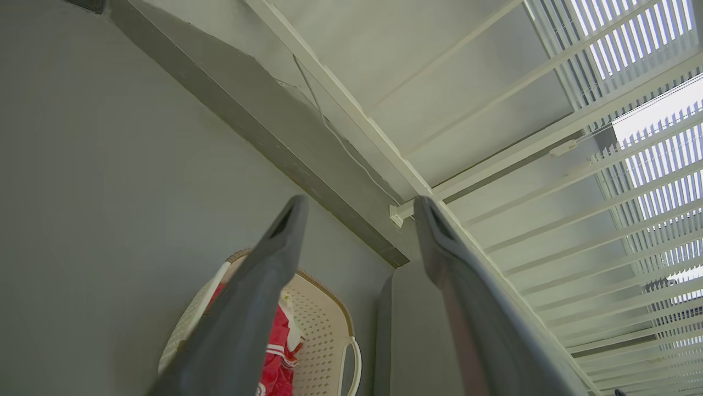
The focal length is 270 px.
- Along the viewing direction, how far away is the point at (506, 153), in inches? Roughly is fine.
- The depth is 33 inches.
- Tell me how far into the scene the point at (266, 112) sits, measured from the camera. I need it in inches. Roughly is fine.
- Approximately 29 inches.
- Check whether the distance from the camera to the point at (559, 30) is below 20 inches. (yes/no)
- no
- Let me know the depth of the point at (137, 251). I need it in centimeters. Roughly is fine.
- It's 42 centimeters away.
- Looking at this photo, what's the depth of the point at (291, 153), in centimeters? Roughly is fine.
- It's roughly 75 centimeters from the lens.
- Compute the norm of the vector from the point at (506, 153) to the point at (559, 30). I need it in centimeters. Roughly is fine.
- ~35 centimeters
